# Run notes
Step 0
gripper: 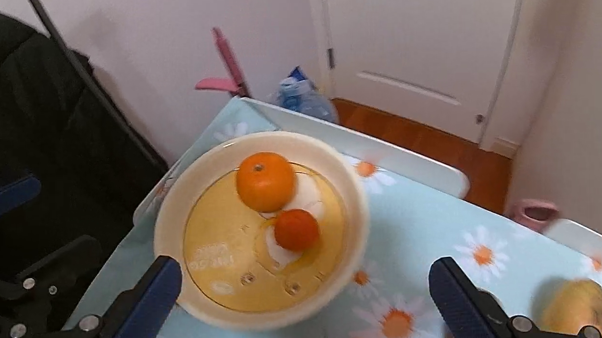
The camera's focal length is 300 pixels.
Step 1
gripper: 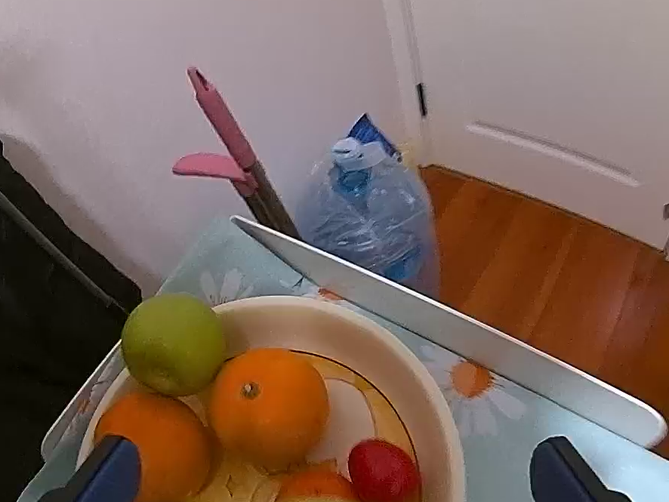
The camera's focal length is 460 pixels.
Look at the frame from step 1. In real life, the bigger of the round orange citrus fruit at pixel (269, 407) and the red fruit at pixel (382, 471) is the round orange citrus fruit.
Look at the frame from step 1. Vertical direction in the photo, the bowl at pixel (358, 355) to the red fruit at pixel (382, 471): down.
